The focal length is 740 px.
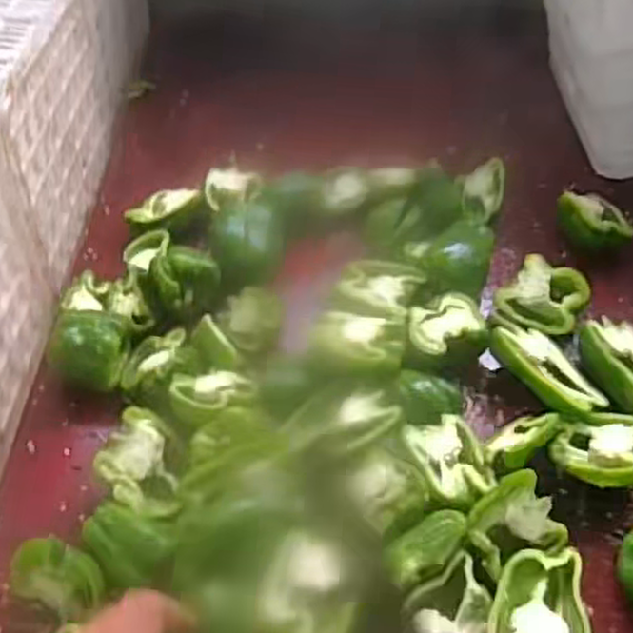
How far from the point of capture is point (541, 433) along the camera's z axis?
0.664m

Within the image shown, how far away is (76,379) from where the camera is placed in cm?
72.3

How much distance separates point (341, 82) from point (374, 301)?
0.487m

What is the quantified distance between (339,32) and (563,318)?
0.622 metres

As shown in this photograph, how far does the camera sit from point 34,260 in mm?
828

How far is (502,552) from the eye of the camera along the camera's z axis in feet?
2.000

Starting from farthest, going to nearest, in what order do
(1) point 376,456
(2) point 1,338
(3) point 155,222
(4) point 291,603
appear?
(3) point 155,222, (2) point 1,338, (1) point 376,456, (4) point 291,603

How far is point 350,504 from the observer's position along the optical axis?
61.0cm

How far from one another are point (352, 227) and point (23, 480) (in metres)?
0.458

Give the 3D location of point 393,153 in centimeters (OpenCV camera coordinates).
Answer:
(11.2, -23.6, 107.3)

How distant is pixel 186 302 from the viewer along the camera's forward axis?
0.799 m

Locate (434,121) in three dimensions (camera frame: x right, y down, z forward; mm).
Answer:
(173, -286, 1082)

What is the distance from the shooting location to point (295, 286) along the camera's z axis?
867 millimetres

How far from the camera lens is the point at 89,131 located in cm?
100.1

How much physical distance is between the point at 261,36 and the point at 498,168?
47.9 cm

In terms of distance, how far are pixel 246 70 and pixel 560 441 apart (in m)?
0.760

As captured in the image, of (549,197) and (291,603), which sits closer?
(291,603)

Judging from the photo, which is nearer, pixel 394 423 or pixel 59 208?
pixel 394 423

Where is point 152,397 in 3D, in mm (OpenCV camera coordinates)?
(-158, 78, 725)

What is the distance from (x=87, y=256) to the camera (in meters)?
0.908

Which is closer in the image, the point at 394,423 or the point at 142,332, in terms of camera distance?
the point at 394,423

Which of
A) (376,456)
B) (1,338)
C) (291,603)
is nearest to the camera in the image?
(291,603)

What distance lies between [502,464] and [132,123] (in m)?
0.745
